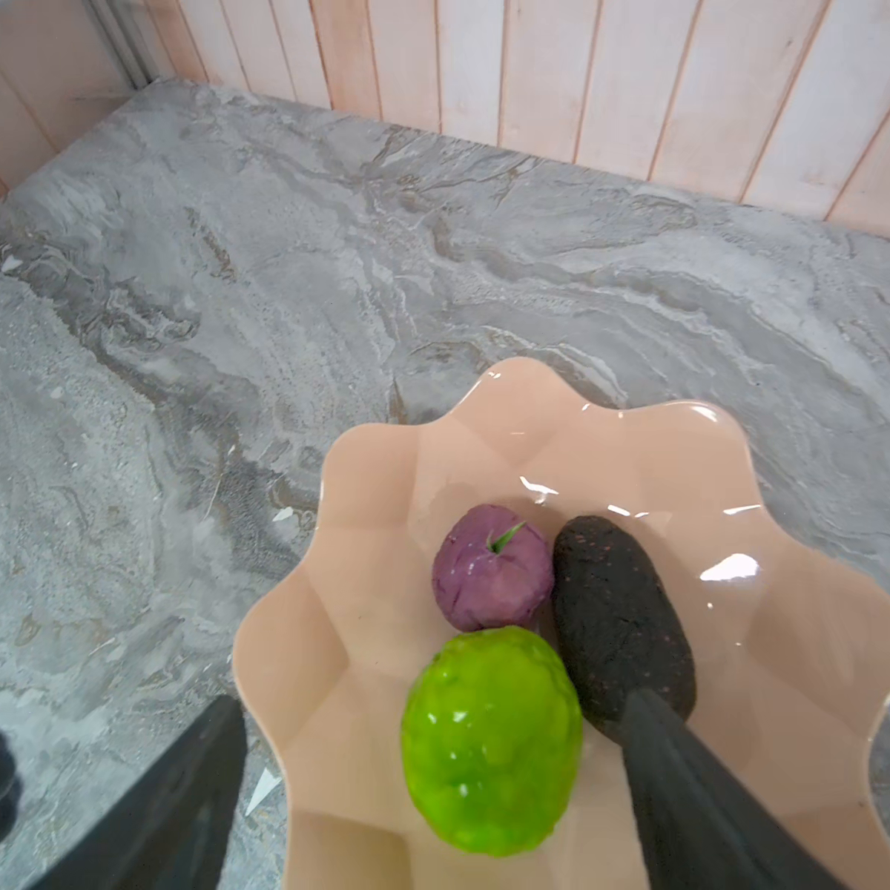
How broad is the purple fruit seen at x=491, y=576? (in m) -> roughly 0.050 metres
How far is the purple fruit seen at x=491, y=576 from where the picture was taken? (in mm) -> roughly 216 millimetres
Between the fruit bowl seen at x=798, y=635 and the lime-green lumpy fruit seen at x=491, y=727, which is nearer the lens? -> the lime-green lumpy fruit
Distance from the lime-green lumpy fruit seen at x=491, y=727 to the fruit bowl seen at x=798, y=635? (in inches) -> roughly 5.4 inches
